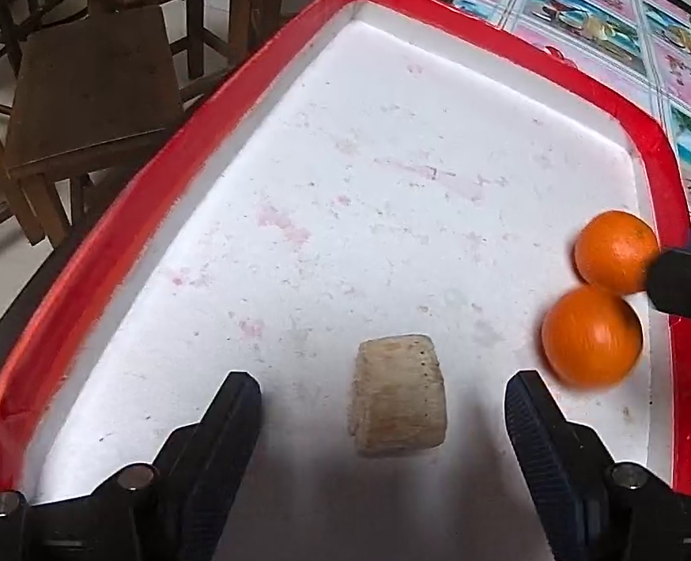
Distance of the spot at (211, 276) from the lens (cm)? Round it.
16
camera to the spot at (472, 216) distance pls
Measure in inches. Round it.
8
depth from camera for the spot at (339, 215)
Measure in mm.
181
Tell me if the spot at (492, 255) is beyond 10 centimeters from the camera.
Yes
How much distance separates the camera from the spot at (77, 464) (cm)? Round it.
12
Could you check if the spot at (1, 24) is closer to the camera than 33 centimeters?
No
